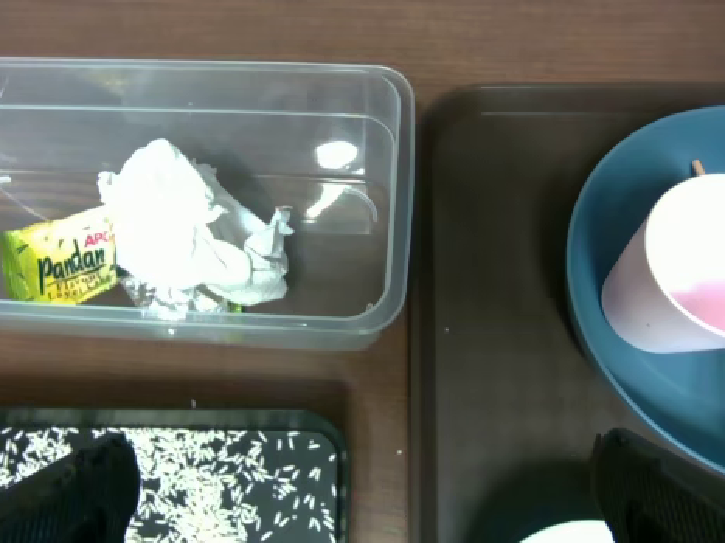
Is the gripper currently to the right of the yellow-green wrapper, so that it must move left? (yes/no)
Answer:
yes
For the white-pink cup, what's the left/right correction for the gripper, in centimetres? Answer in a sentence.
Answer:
Measured left/right from the fingertips, the white-pink cup sits 18 cm right.
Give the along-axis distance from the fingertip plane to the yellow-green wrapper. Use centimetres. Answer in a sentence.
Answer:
The yellow-green wrapper lies ahead of the gripper tips, along the gripper axis, by 21 cm.
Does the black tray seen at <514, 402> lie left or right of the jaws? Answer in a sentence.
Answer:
In this image, the black tray seen at <514, 402> sits on the gripper's right.
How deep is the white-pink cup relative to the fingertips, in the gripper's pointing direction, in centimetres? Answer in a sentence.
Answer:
Ignoring sideways offset, the white-pink cup is ahead of the fingertips along the gripper's pointing direction by 16 cm.
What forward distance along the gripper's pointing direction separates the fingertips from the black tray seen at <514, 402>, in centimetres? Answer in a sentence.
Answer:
Along where the gripper points, the separation between its tips and the black tray seen at <514, 402> is 15 cm.
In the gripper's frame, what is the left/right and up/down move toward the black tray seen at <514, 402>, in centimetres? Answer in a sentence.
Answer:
To line the gripper up with the black tray seen at <514, 402> in its own frame, it should move 9 cm right and 11 cm down.
